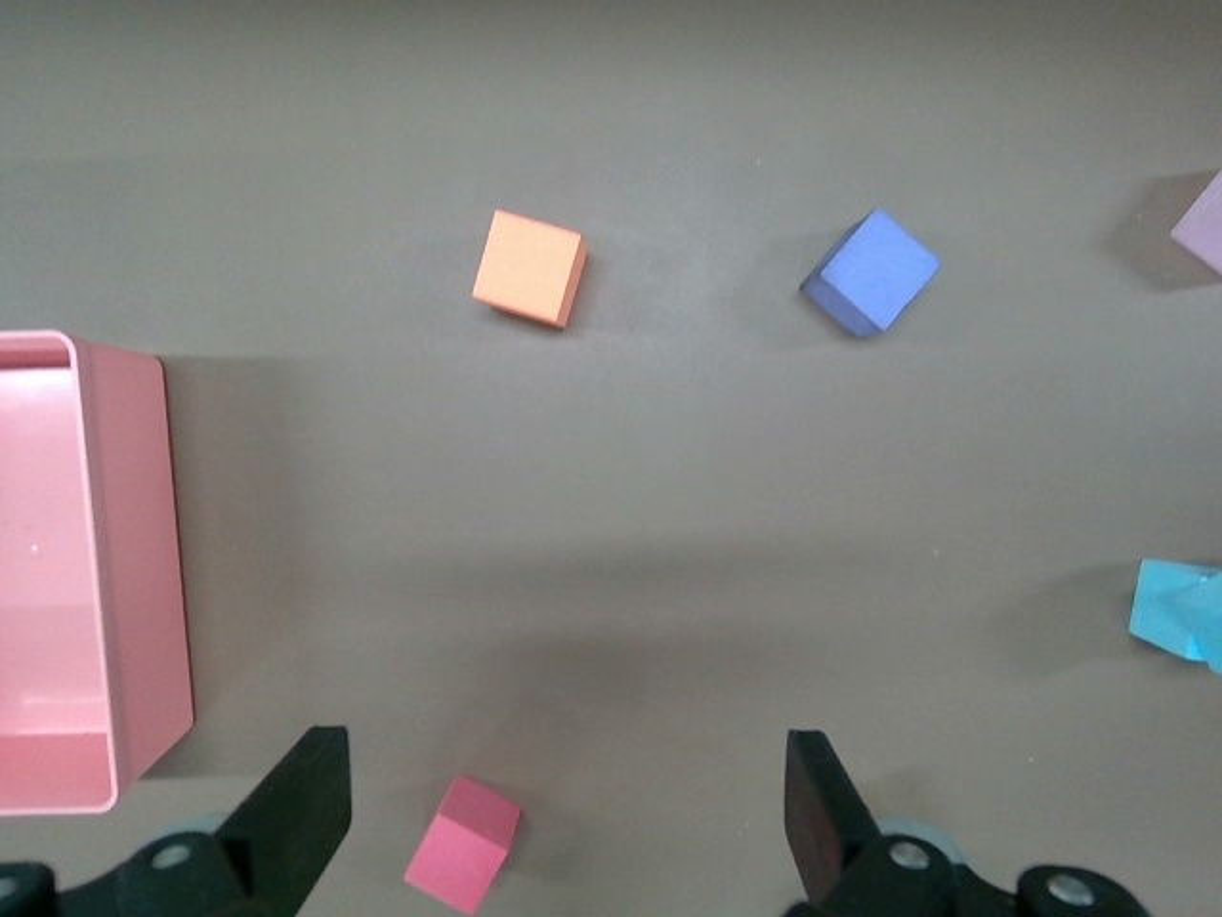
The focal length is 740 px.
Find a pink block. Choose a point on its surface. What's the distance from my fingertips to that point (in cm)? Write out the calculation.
Where the fingertips would meet: at (570, 746), depth ≈ 16.4 cm
Pink block: at (464, 849), depth ≈ 53.7 cm
Ahead = object depth − fingertip depth = 53.7 − 16.4 = 37.3 cm
Right of the fingertips ≈ -10.1 cm
Down from the fingertips ≈ 21.7 cm
Straight-line distance = √(ahead² + right² + down²) = √(37.3² + (-10.1)² + 21.7²) = 44.3 cm
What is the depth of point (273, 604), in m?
0.583
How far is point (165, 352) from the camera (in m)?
0.566
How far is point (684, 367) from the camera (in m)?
0.559
